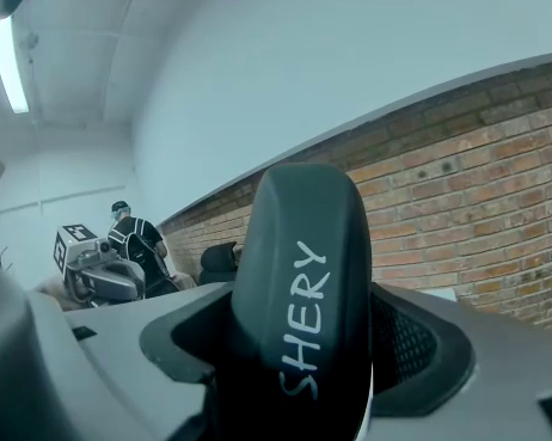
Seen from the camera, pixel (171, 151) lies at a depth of 1319mm.
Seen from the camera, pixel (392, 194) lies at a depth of 562mm.
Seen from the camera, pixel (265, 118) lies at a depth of 651mm.
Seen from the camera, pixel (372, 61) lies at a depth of 355mm.
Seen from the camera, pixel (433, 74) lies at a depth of 270mm.
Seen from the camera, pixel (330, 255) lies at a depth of 77mm.
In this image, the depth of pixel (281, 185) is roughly 100mm.
